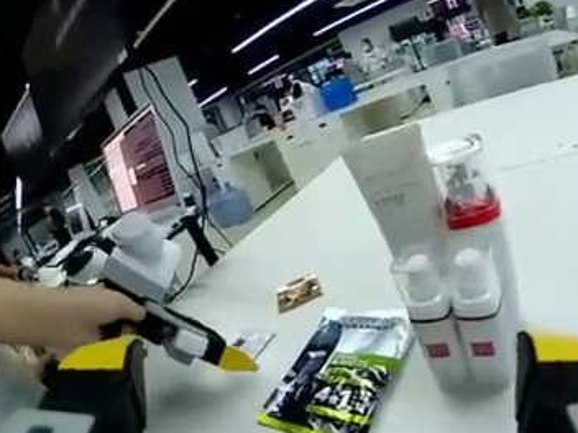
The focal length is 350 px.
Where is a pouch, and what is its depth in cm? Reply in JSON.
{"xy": [339, 401], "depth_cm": 24.6}
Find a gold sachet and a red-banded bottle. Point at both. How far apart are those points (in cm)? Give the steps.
Gold sachet: at (299, 292), depth ≈ 45.1 cm
Red-banded bottle: at (472, 222), depth ≈ 19.8 cm
Difference across the image ≈ 17.7 cm
Depth difference = 45.1 - 19.8 = 25.3 cm
Distance = sqrt(difference across the image^2 + depth difference^2) = sqrt(17.7^2 + 25.3^2) = 30.9 cm
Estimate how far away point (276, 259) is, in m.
0.594
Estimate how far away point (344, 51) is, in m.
5.194
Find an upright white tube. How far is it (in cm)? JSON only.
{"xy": [393, 189], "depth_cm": 23.1}
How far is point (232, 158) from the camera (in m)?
3.790
